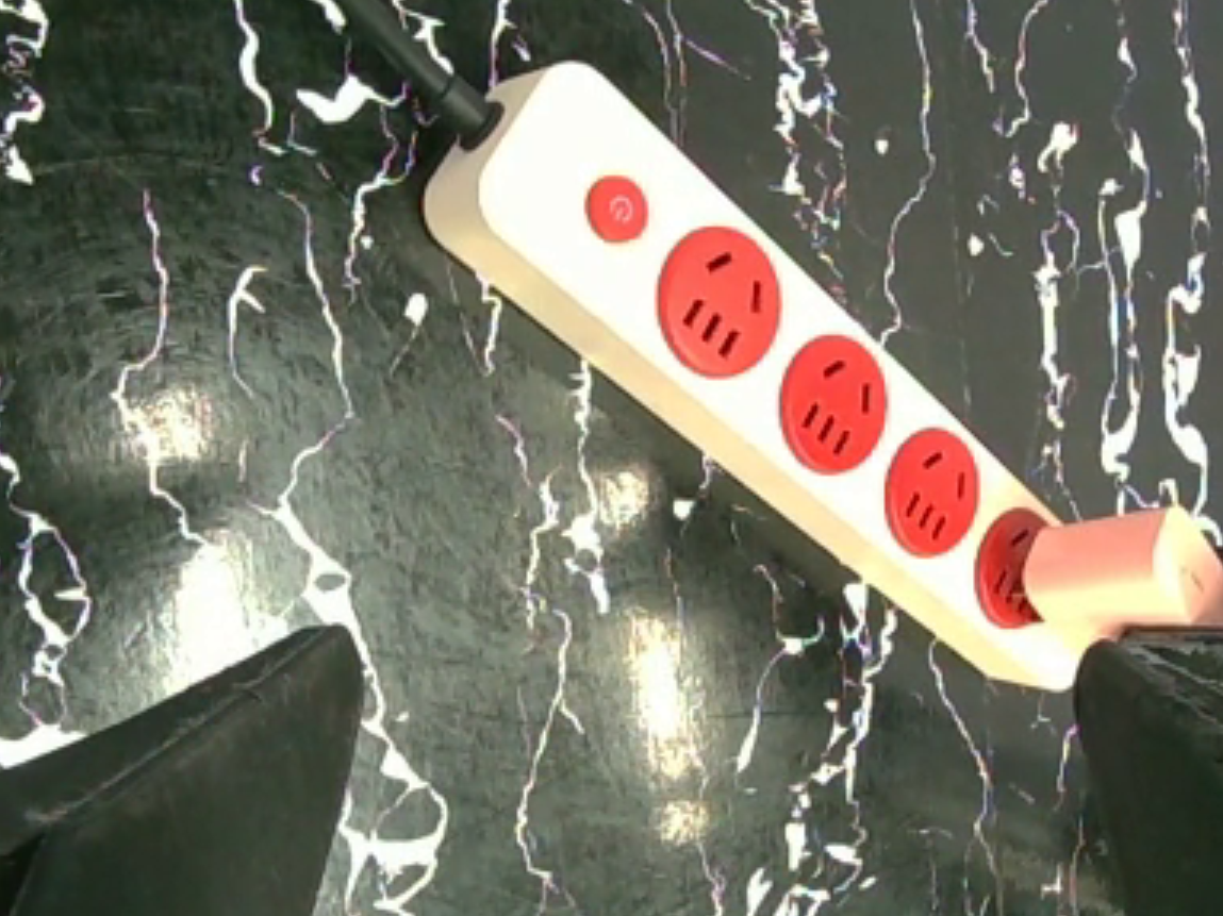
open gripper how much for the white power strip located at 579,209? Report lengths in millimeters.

~50 millimeters

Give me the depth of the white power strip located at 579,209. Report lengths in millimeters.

~279 millimeters

